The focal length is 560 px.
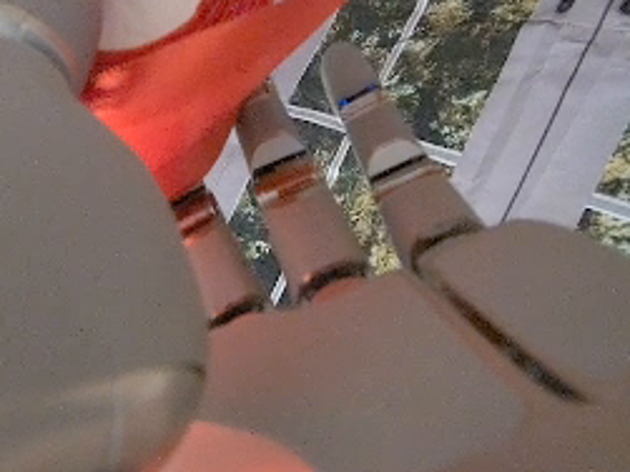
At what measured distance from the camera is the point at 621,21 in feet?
1.59

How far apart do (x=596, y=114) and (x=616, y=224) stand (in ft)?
0.26

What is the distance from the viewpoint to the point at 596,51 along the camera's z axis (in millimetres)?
487

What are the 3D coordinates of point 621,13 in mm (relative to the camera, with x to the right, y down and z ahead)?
(224, -159, 487)

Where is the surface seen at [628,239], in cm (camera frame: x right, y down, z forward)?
(19.8, -0.2, 44.1)

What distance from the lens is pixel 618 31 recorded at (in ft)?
1.58

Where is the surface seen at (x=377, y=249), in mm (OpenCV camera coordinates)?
(50, 9, 542)

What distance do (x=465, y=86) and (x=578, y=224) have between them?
0.15m

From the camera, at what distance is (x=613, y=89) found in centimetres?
47.3

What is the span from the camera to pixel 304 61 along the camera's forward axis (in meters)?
0.69

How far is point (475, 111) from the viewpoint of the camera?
529 mm

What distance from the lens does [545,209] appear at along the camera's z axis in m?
0.47

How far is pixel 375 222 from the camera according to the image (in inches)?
21.70

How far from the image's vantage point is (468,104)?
535 millimetres
